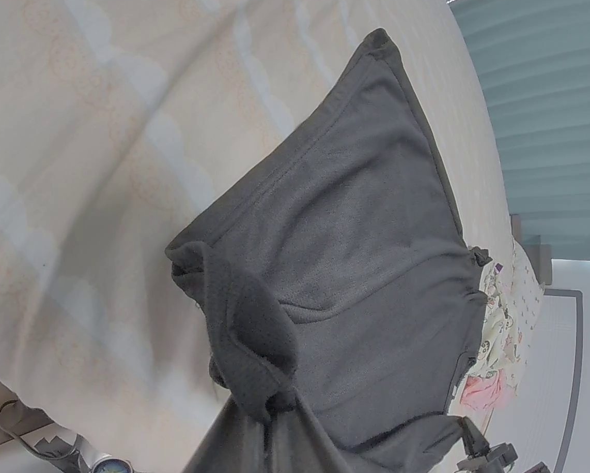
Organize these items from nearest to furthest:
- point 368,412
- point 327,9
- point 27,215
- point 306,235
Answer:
1. point 27,215
2. point 306,235
3. point 327,9
4. point 368,412

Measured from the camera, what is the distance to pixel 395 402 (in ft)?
0.88

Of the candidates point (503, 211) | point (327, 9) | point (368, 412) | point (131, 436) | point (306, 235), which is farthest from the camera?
point (503, 211)

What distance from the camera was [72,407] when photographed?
79mm

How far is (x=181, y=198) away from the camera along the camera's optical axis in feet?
0.39

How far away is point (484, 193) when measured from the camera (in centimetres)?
65.5

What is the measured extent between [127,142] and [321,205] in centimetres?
12.0

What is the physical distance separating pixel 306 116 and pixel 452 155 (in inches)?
14.70

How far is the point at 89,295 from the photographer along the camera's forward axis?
88mm

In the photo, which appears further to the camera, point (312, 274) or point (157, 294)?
point (312, 274)

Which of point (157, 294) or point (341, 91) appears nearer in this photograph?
point (157, 294)

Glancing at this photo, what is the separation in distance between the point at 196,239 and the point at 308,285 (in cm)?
7.7

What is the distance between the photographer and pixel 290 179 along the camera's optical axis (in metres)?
0.16

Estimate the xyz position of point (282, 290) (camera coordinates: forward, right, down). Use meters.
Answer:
(0.153, -0.007, 0.031)

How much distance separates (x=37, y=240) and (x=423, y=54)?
541mm

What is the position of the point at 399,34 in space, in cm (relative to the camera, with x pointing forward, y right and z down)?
(32.1, 15.4, -28.5)

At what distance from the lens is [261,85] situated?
153 mm

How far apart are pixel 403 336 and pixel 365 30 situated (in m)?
0.33

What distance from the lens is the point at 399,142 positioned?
0.26 metres

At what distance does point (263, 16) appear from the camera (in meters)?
0.15

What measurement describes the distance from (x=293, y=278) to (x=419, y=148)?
0.24 metres

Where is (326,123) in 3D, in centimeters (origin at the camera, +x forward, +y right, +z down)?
(18.6, 2.3, -8.1)

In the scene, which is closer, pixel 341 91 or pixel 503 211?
pixel 341 91
